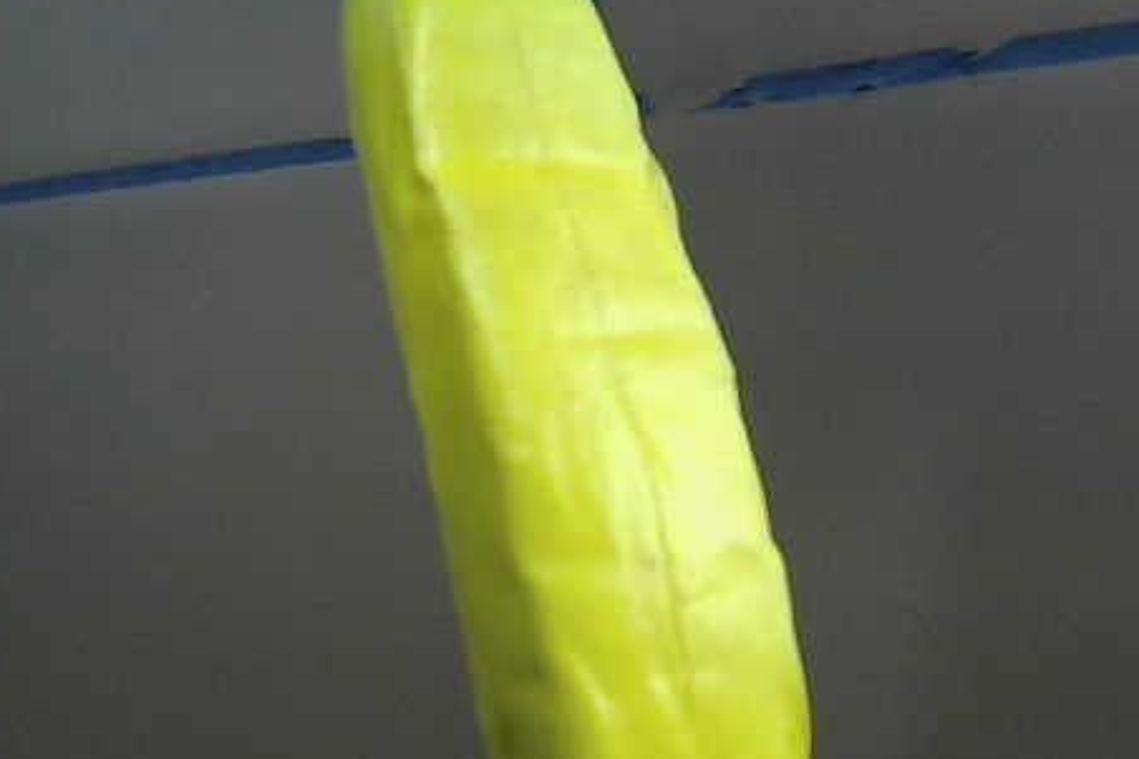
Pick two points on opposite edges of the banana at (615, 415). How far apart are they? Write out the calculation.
Physical span ≈ 3.8 cm
Opposite edges: (428, 453), (735, 392)
Apparent span = √((735 − 428)² + (453 − 392)²) = 313 px
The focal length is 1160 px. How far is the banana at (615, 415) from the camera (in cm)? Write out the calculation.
Depth = focal length × physical span / apparent span = 1160 × 3.8 / 313 = 14.1 cm
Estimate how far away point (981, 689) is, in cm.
33.2
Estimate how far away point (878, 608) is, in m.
0.347
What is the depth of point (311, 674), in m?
0.432
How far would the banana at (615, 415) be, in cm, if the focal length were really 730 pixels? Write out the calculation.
Depth = focal length × physical span / apparent span = 730 × 3.8 / 313 = 8.9 cm
